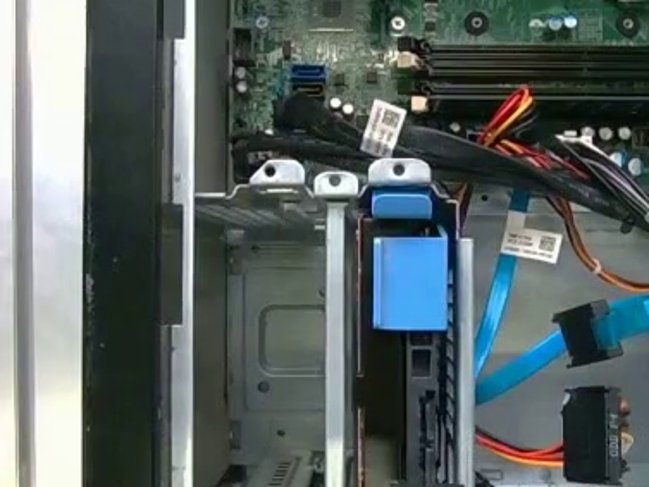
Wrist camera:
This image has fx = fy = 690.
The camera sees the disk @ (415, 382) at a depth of 19.4 cm.
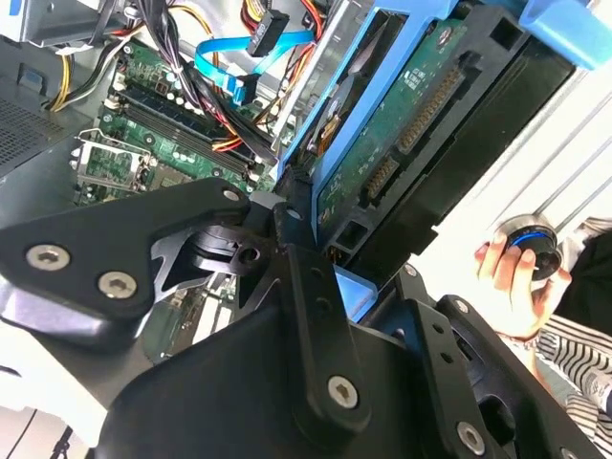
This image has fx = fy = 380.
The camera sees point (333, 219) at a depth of 11.8 cm.
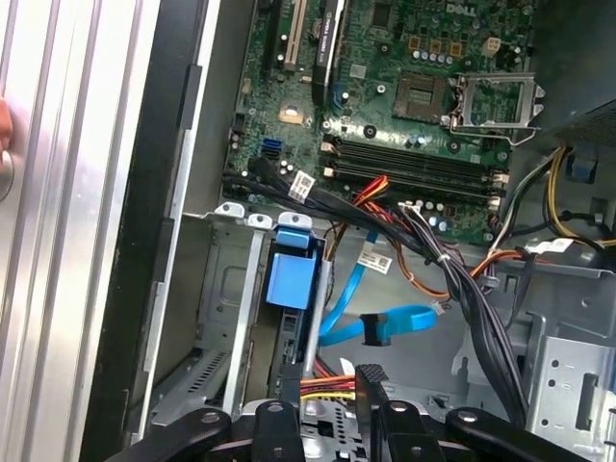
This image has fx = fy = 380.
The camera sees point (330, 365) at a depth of 35.3 cm.
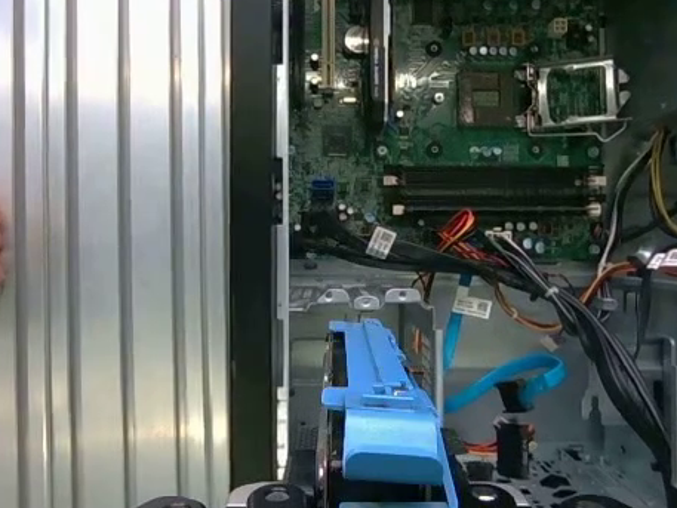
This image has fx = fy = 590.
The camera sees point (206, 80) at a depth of 44.5 cm.
